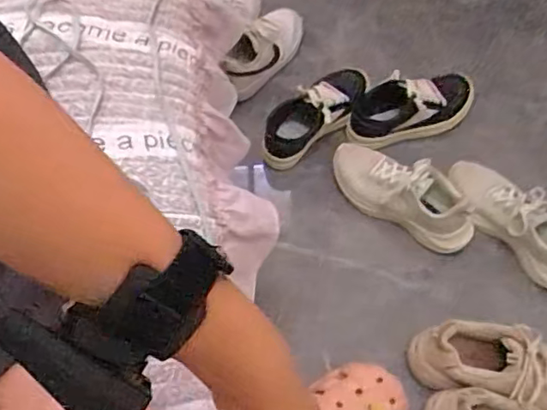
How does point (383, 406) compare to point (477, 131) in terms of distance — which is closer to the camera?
point (383, 406)

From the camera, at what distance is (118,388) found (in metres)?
0.25

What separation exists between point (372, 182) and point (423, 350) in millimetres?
297

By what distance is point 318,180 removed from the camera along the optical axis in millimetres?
1006

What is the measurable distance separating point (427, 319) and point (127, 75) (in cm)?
56.0

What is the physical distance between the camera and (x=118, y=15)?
0.56 m

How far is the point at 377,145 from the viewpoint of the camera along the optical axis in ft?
3.40

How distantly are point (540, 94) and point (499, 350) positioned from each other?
0.63 meters

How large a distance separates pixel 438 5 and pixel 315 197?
0.68m

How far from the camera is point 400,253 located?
0.92 m

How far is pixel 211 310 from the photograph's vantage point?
236mm

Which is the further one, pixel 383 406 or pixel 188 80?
pixel 383 406

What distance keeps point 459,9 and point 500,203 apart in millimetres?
635

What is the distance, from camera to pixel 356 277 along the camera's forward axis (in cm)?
90.5

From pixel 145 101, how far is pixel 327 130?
592 millimetres

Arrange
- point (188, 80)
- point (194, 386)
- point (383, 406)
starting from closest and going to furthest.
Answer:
point (194, 386), point (188, 80), point (383, 406)

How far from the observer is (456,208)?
0.87m

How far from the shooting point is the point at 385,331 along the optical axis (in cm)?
83.8

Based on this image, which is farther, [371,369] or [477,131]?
[477,131]

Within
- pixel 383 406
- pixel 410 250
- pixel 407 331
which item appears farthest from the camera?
pixel 410 250

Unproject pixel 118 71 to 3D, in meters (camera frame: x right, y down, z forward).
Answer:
(-0.142, -0.123, 0.532)

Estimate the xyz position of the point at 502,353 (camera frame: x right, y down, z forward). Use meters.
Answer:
(0.304, 0.197, 0.766)

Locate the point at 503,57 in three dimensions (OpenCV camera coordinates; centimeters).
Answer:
(50.8, -32.4, 127.4)
